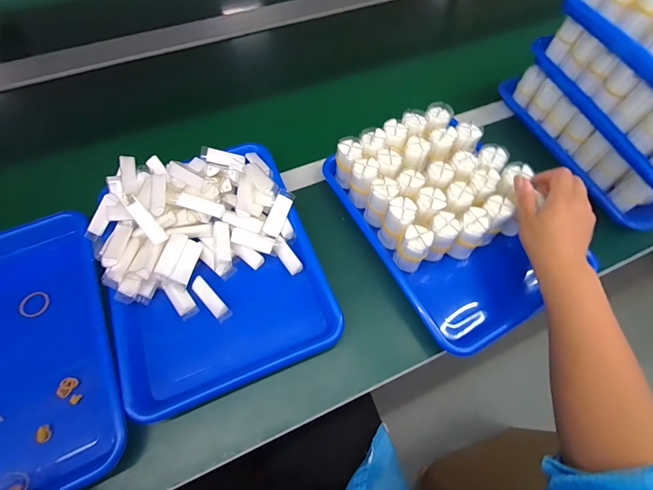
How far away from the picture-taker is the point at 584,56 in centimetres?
45.5

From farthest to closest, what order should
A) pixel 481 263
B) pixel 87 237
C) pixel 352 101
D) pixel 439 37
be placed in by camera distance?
pixel 439 37 > pixel 352 101 > pixel 481 263 > pixel 87 237

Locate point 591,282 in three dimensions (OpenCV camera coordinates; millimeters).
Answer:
(267, 38, 325)

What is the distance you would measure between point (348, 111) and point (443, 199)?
378 millimetres

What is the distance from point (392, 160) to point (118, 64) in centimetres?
64.4

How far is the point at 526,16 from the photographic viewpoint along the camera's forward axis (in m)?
1.25

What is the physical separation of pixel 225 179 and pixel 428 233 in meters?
0.27

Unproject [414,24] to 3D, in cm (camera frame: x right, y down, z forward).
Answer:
(34.5, -86.3, 126.5)

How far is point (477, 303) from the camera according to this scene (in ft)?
1.60

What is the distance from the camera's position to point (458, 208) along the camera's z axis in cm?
41.0

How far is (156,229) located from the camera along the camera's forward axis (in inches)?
15.82

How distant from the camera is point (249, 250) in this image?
43.2 cm

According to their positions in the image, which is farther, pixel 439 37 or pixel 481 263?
pixel 439 37

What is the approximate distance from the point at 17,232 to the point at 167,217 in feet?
0.66

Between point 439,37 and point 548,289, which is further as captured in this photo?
point 439,37

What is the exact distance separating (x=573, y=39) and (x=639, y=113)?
146 mm

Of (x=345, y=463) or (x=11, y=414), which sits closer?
(x=11, y=414)

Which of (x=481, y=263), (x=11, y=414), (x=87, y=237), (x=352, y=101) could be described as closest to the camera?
(x=11, y=414)

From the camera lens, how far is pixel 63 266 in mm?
423

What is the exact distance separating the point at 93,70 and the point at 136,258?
51.6 centimetres

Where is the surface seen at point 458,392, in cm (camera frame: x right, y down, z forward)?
(38.5, 43.1, 94.2)

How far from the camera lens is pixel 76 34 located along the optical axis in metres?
1.00

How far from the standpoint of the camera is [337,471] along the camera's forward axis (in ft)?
1.45
